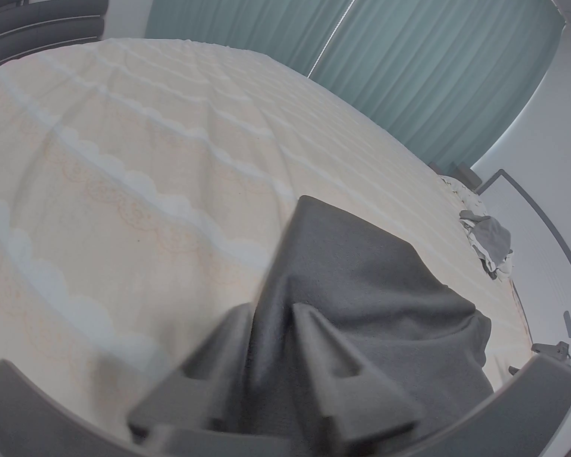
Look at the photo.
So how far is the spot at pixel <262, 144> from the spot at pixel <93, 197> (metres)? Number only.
0.163

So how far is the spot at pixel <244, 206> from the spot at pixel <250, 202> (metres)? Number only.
0.008

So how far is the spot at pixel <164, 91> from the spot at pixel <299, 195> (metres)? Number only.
0.203

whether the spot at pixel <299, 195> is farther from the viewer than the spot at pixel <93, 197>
yes

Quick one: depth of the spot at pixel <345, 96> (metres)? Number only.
1.273

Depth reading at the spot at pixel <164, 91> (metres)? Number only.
0.169

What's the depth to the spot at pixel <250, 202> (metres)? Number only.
0.142

